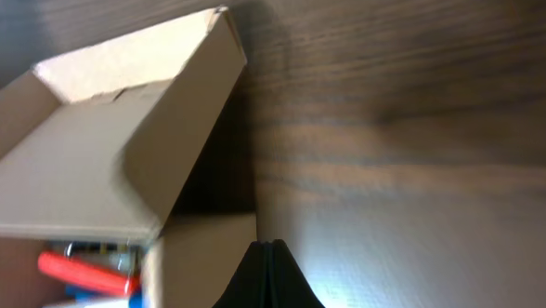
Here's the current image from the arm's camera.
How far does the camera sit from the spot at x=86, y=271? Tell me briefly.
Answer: I'd estimate 220 mm.
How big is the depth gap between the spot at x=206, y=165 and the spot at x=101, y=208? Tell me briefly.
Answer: It's 89 mm farther away.
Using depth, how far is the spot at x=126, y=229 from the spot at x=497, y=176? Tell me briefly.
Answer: Close to 183 mm.
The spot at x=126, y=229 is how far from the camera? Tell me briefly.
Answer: It's roughly 122 mm from the lens.
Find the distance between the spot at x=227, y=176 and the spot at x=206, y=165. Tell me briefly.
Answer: approx 20 mm
